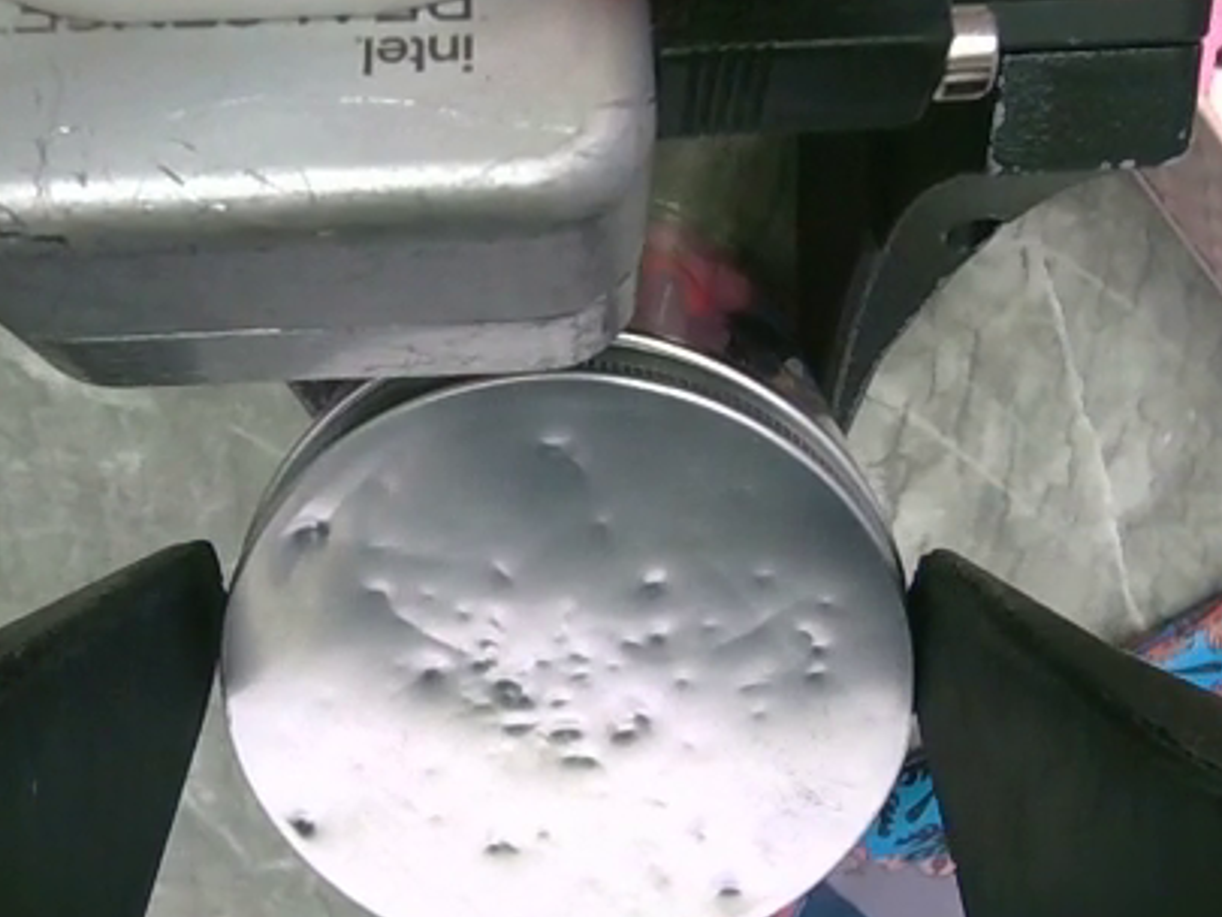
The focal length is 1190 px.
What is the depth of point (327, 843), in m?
0.148
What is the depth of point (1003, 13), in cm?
11.0
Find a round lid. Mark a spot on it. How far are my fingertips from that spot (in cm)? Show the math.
Where the fingertips would meet: at (551, 579), depth: about 14.9 cm
Round lid: at (565, 656), depth: about 13.8 cm
Ahead = object depth - fingertip depth = 13.8 - 14.9 = -1.1 cm
Right of the fingertips: about 0.2 cm
Down from the fingertips: about 0.8 cm
Straight-line distance = sqrt(ahead^2 + right^2 + down^2) = sqrt((-1.1)^2 + 0.2^2 + 0.8^2) = 1.4 cm
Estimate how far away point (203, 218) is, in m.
0.057
